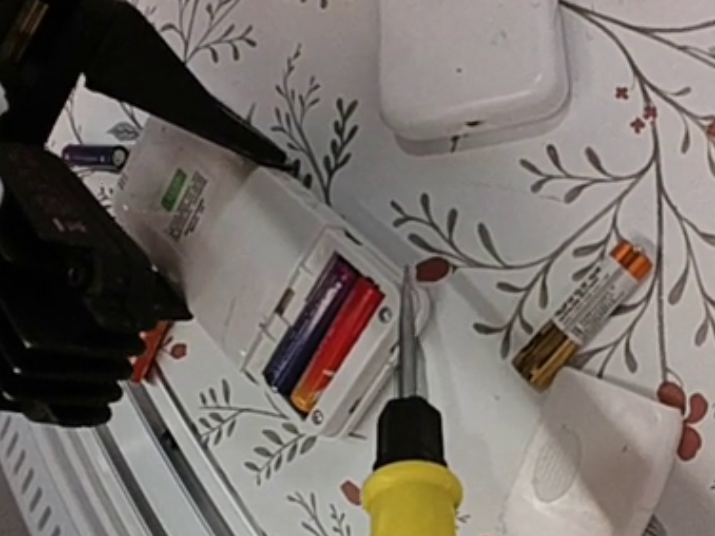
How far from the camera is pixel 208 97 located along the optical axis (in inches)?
6.71

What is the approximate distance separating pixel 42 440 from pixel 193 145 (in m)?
0.159

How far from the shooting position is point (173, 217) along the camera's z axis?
21.8 cm

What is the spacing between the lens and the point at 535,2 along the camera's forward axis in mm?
160

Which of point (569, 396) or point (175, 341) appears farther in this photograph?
point (175, 341)

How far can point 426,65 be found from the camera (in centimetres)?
17.4

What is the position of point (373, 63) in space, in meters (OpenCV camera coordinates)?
(0.005, -0.067, 0.206)

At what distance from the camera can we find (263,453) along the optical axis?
20.5cm

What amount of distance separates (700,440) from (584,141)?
8.3 cm

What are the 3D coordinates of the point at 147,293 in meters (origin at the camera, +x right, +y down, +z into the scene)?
(-0.034, 0.004, 0.102)

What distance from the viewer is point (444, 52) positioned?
0.171m

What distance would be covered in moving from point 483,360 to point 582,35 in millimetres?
96

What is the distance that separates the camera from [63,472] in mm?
260

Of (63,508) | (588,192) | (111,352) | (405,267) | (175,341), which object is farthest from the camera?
(63,508)

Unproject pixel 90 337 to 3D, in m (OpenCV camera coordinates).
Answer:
(-0.041, 0.010, 0.094)

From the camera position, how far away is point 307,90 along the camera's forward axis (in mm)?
219

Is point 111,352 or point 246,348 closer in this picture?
point 111,352

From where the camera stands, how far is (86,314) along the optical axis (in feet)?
0.313

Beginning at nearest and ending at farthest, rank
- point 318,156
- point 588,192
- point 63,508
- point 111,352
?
1. point 111,352
2. point 588,192
3. point 318,156
4. point 63,508

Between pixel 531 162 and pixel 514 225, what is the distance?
0.018m

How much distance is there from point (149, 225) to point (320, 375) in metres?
0.091

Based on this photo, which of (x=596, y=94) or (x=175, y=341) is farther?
(x=175, y=341)
